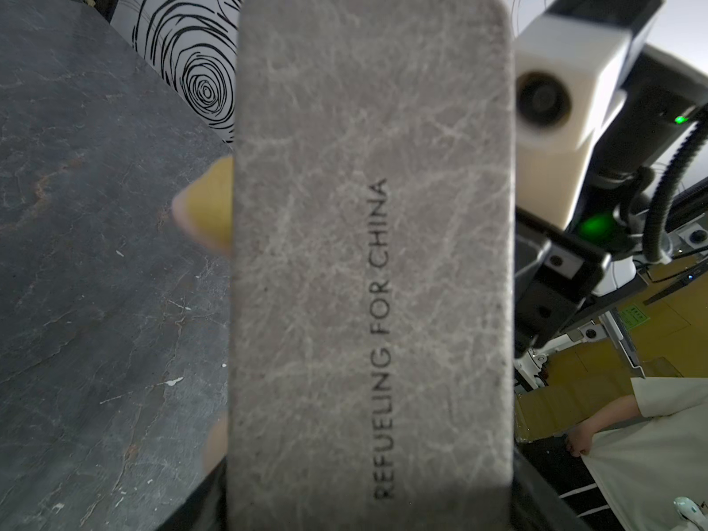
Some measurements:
Of the point at (151,241) and the point at (477,98), the one with the larger depth is the point at (151,241).
The depth at the point at (510,502) is 71mm.
Ranking the point at (149,92) and the point at (522,485) by depth, the farther comes out as the point at (149,92).
From the lens, the point at (443,204) is about 66mm away.
From where the picture was taken, the point at (266,163) is about 68mm away.
